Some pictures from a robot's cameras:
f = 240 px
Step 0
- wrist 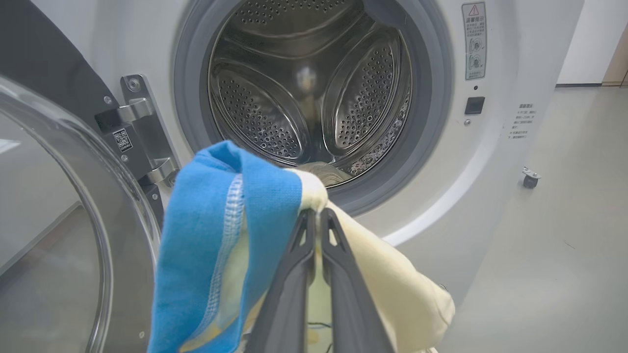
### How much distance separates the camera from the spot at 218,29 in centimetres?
23.2

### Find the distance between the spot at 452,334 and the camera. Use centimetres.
52.7

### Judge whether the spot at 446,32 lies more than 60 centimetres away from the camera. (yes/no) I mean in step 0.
No

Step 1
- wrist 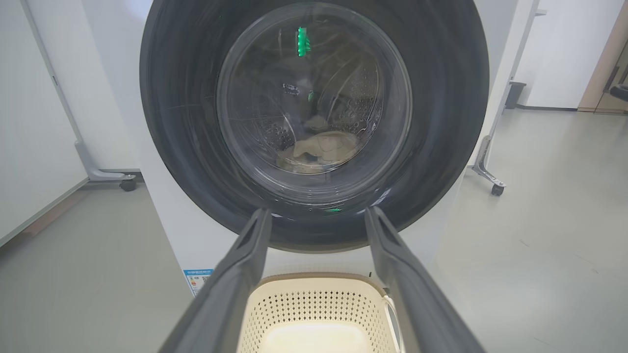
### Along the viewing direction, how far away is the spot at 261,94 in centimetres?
37.3

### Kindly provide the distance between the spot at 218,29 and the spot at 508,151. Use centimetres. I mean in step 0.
35.4

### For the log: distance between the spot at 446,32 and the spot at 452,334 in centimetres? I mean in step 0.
59.8

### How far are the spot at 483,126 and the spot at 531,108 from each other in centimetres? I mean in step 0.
4.9

